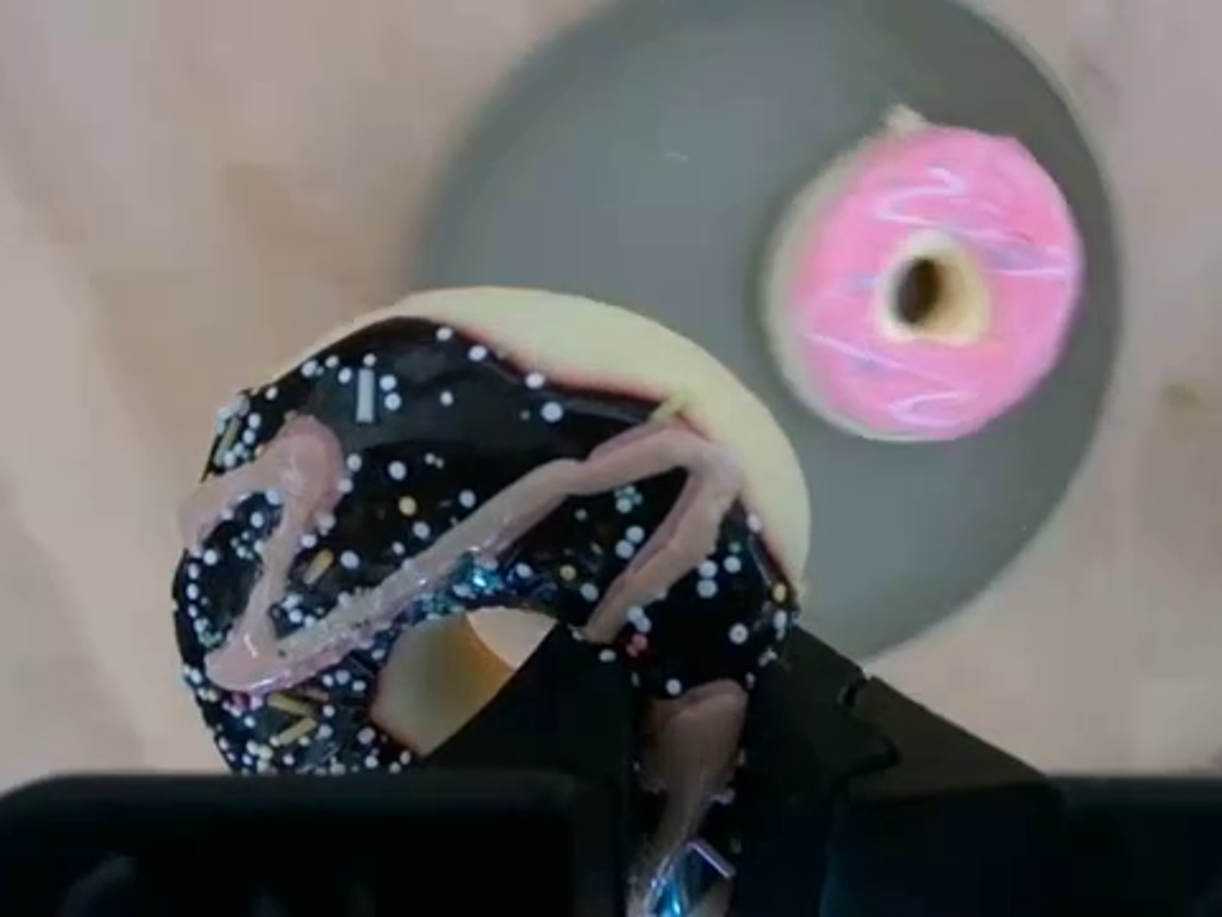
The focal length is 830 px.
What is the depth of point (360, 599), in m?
0.09
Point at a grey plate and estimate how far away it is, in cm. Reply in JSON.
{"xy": [660, 128], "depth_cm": 22.7}
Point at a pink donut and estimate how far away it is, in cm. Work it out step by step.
Pixel: (925, 266)
Edges: (900, 439), (948, 129)
Apparent size = sqrt((948 - 900)^2 + (439 - 129)^2) = 314 px
Actual size ≈ 8.5 cm
Depth = focal length * actual size / apparent size = 830 * 8.5 / 314 = 22.5 cm
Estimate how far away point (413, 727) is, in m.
0.10
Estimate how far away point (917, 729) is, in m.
0.07
